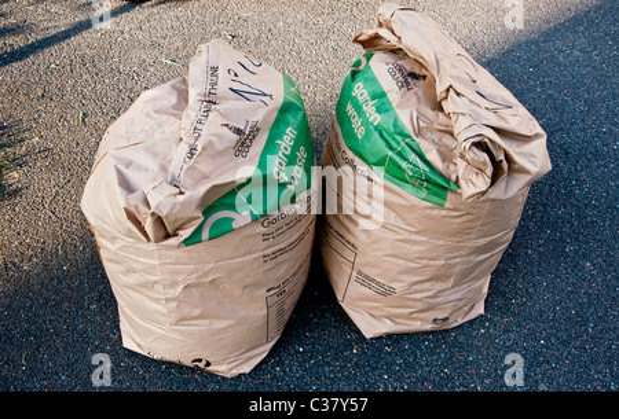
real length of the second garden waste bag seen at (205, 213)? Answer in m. 0.62
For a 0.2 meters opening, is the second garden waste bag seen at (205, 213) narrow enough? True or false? False.
